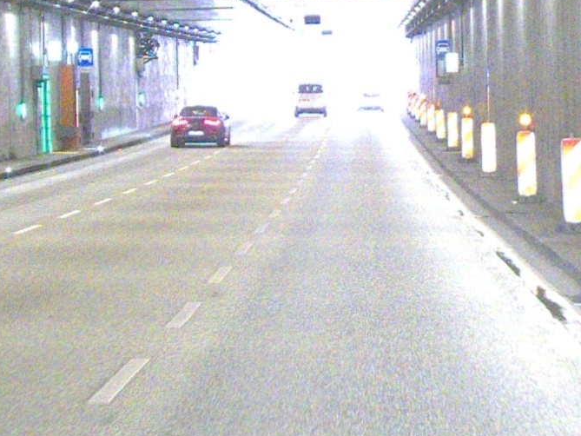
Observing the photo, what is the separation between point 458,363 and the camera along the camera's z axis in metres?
19.6

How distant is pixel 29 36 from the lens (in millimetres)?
78917

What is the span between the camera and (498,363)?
768 inches

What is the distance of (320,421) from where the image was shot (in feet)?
51.5

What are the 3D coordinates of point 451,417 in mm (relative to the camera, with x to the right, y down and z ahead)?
(867, 1065, 16028)

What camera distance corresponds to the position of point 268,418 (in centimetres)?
1606

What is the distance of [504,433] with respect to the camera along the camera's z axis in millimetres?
15413

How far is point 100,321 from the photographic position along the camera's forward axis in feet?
77.3

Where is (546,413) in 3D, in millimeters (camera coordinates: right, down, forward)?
(1416, 1073, 16410)

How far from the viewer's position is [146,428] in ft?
50.5

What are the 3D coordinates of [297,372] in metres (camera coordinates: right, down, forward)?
(0.05, 0.98, 19.06)

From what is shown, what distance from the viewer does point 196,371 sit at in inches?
742
